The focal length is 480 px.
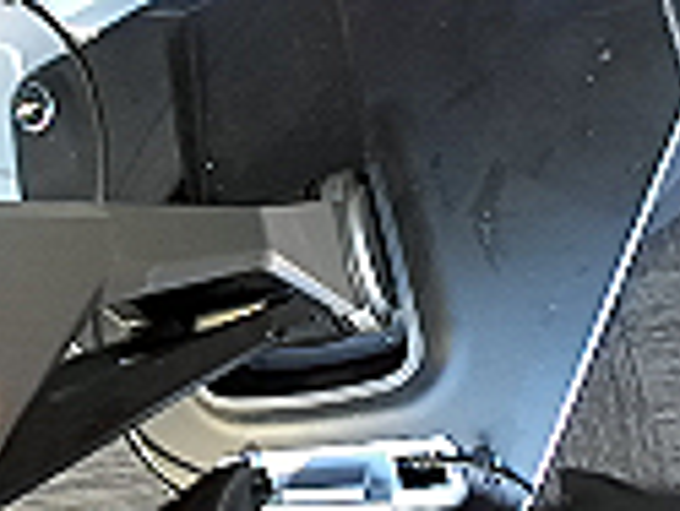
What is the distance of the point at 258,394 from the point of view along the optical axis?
42.3 centimetres

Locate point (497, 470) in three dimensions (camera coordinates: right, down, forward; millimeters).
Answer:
(124, 169, 375)

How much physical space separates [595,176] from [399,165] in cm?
14.9

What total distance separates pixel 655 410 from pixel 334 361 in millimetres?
467

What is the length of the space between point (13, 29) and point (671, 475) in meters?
1.089

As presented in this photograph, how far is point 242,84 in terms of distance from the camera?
498 mm

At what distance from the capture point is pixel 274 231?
25.2 cm

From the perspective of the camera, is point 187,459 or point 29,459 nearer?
point 29,459

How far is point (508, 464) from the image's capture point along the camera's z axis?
37.5 cm

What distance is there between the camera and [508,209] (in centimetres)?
38.1

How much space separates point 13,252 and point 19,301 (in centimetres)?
1.2

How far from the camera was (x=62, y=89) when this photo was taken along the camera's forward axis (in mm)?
527

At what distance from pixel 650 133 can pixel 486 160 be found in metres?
0.114

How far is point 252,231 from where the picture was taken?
0.766 ft

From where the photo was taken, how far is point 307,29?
1.581 ft

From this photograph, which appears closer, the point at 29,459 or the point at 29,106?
the point at 29,459

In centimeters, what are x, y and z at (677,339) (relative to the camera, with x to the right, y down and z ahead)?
(42.7, 10.7, 61.2)

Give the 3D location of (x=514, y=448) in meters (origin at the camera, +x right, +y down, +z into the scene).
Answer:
(0.136, 0.151, 0.375)

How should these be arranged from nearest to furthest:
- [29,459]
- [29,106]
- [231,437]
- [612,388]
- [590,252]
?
[29,459] < [590,252] < [231,437] < [29,106] < [612,388]

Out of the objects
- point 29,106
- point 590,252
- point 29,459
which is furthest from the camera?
point 29,106

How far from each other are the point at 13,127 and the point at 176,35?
0.229m

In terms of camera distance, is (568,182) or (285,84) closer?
(568,182)

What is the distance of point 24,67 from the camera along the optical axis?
0.670m
